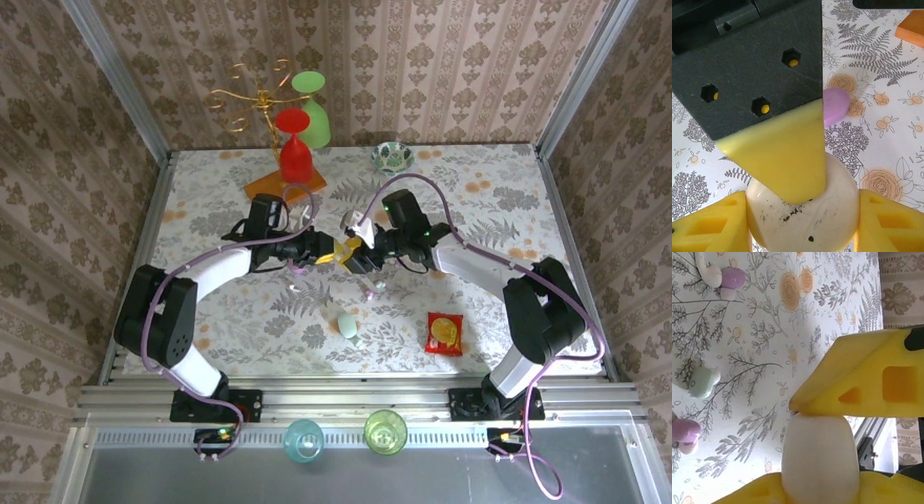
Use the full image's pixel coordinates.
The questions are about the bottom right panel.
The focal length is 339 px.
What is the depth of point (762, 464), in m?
0.314
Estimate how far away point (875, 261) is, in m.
0.625
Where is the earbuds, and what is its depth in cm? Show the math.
Location: (683, 431)
Edges: (676, 441), (697, 423)
Span in the image = √((697 - 676)² + (441 - 423)²) = 28 px
True span ≈ 1.7 cm
Distance from the camera = focal length · true span / span in the image = 339 · 1.7 / 28 = 20.6 cm
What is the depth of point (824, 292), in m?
0.426
